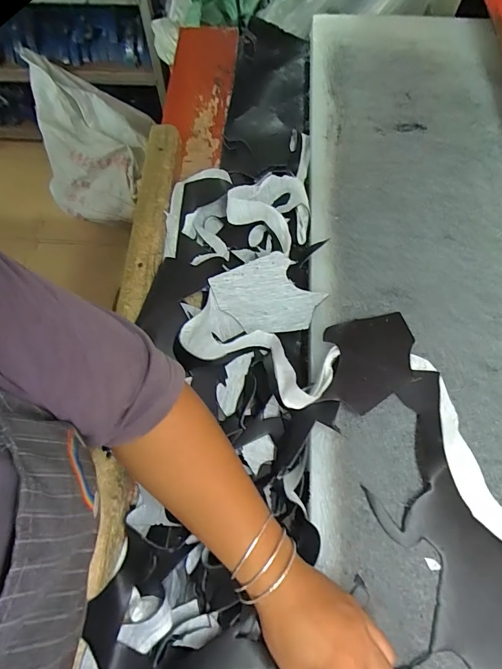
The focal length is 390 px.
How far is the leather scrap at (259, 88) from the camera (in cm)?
65.9
